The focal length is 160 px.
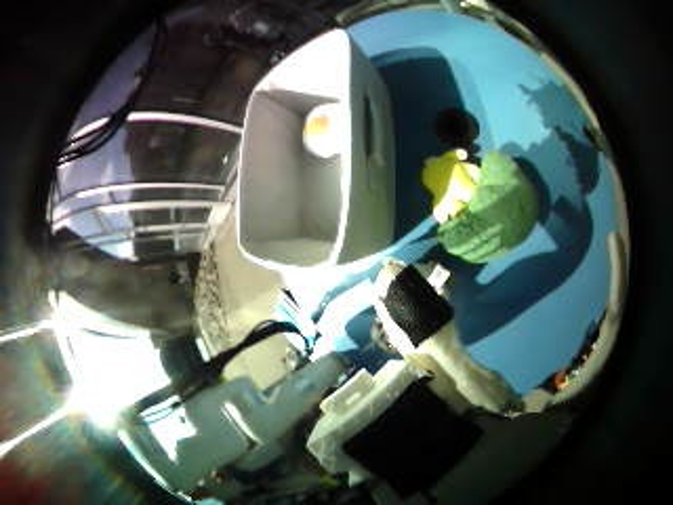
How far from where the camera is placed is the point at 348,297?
33.6 centimetres

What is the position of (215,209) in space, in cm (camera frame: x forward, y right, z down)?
(239.6, -216.1, -70.3)

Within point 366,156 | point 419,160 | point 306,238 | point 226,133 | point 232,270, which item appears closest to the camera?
point 366,156

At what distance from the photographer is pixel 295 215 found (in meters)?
0.37

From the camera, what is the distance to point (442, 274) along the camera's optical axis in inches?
6.40

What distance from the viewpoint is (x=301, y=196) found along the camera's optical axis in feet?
1.19

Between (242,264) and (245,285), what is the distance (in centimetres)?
35.8

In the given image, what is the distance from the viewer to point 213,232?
10.323 ft

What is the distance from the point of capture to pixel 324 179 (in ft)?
1.04

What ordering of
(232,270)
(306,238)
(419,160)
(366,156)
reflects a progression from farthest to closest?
1. (232,270)
2. (306,238)
3. (419,160)
4. (366,156)

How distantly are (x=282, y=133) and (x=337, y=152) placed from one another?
0.474ft

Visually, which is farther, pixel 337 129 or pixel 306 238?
pixel 306 238

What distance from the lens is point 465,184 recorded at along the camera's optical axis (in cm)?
15.3

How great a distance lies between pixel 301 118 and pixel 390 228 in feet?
1.15

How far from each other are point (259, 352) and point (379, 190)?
11.384 feet

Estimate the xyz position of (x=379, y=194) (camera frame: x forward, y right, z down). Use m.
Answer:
(0.191, 0.055, -0.068)

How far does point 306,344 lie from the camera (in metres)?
0.49

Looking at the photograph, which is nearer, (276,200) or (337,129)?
(337,129)

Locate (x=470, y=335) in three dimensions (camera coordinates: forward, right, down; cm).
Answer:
(19.6, 22.7, 14.8)

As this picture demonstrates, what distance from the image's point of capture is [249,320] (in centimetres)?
254.4

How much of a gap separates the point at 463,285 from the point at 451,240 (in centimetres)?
11.0

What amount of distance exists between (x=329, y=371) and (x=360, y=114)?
21.42 inches
